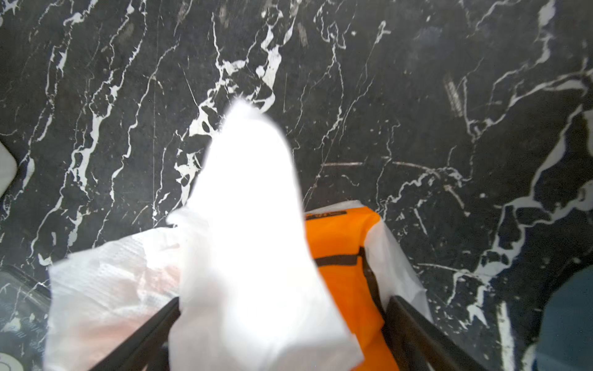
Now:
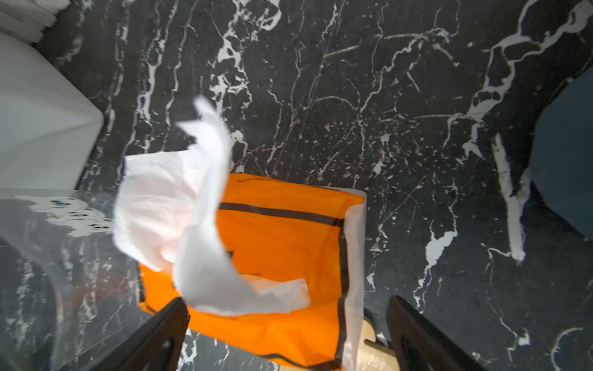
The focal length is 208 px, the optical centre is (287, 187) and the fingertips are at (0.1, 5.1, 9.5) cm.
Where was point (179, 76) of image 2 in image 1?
[134, 139]
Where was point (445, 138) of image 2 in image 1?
[449, 295]
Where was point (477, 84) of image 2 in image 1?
[486, 241]
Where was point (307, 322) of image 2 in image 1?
out of view
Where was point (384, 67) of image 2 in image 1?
[390, 196]
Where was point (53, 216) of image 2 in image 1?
out of view
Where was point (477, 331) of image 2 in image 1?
out of view
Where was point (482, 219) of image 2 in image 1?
out of view
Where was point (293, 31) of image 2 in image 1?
[288, 124]
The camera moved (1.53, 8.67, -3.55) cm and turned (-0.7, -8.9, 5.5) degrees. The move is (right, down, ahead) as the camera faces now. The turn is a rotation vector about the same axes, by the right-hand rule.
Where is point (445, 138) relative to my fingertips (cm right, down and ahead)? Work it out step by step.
In image 1: (449, 295)
Lens distortion: small
With the camera's turn undone = (449, 295) rotated by (0.7, 8.9, -5.5) degrees = (519, 288)
Shift in y = 288 − 138 = 150 px
Pixels from centre = 288 − 187 = 101 px
Depth = (focal length × move down − pixels from centre × move ahead) / shift = (208 × 8.67 − 101 × (-3.55)) / 150 = (1803.36 − (-358.55)) / 150 = 2161.91 / 150 = 14.4 cm
Right of the camera ≈ 11.0 cm
Down from the camera ≈ -3.2 cm
From the fingertips = (right, down, depth) − fingertips = (11.0, -3.2, 14.4) − (0.1, 5.1, 9.5) = (10.9, -8.3, 4.9) cm
Would closing now pinch that exact spot? no
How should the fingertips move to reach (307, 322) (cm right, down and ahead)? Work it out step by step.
In image 1: out of view, so can't triangulate
Estimated depth ≈ 11.7 cm
Right of the camera ≈ 1.1 cm
Down from the camera ≈ 7.1 cm
From the fingertips = (right, down, depth) − fingertips = (1.1, 7.1, 11.7) − (0.1, 5.1, 9.5) = (1.0, 2.0, 2.2) cm
Would closing now pinch that exact spot? no
